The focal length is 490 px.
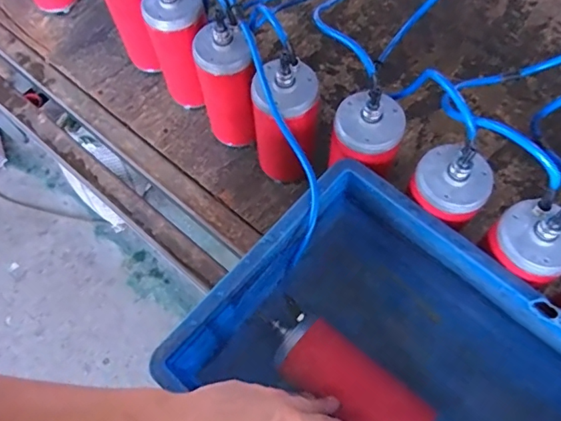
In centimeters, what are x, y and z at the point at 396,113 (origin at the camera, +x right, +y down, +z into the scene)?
(12.1, -10.2, 51.1)

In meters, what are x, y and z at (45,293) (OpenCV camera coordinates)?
(-0.695, 0.245, 1.441)

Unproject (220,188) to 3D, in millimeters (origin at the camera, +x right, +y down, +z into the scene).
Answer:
(-84, -30, 678)

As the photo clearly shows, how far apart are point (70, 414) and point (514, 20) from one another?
2.685 ft

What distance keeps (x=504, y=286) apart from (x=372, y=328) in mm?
160

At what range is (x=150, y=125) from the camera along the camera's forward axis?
0.72 m

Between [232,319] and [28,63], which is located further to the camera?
[28,63]

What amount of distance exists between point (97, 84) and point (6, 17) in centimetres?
22.1

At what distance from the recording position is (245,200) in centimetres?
66.8

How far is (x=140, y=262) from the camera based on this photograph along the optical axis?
1456mm

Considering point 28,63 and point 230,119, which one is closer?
point 230,119

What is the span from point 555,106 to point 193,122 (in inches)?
18.46

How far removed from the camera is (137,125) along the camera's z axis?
72.5cm

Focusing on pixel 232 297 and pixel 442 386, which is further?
pixel 442 386

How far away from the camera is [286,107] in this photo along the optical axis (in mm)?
526

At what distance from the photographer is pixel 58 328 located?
1413 mm

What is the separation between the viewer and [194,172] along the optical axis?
0.69 meters

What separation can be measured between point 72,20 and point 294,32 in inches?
14.39

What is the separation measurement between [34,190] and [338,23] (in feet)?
3.88

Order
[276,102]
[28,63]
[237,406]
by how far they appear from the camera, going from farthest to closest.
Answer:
[28,63], [276,102], [237,406]

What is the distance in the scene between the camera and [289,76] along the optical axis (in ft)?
1.74

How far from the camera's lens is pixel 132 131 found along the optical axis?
0.72 meters

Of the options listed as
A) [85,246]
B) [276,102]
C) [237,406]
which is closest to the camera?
[237,406]
